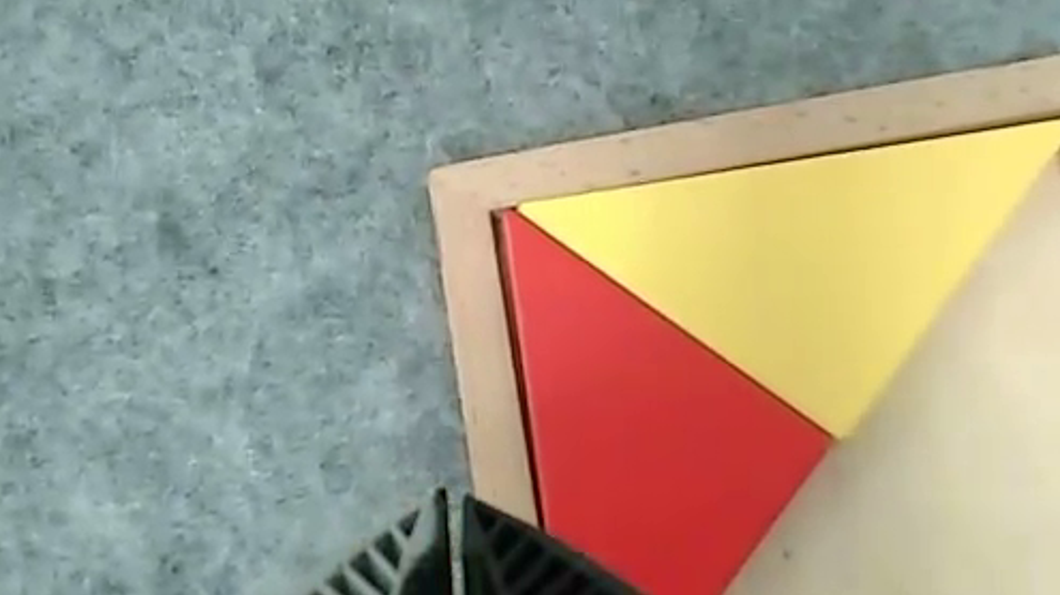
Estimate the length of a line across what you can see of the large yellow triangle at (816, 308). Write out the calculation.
Real size ≈ 4.7 cm
Edge pixels: (793, 162), (837, 434)
Apparent size = √((837 − 793)² + (434 − 162)²) = 276 px
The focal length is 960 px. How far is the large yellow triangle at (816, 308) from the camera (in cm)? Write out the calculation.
Depth = focal length × real size ÷ apparent size = 960 × 4.7 ÷ 276 = 16.3 cm
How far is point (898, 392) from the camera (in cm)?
16.8
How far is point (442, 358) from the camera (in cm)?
17.5
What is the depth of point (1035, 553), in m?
0.163
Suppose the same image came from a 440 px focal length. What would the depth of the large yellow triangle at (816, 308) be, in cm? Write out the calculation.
Depth = focal length × real size ÷ apparent size = 440 × 4.7 ÷ 276 = 7.5 cm
